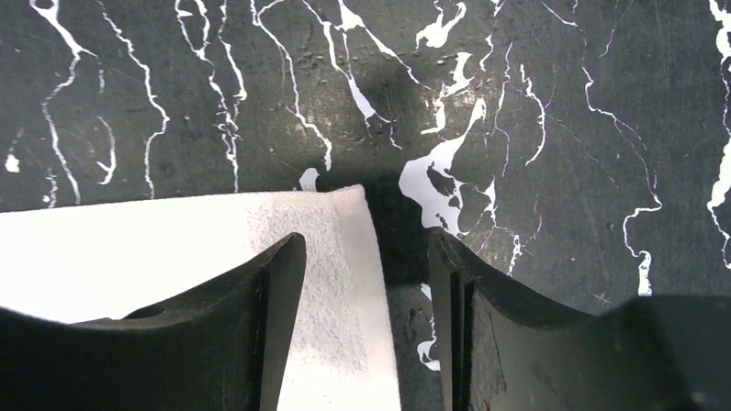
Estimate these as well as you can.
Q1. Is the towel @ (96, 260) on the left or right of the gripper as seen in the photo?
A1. Left, judging by the image.

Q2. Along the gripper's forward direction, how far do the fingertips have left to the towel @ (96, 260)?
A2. 0.7 centimeters forward.

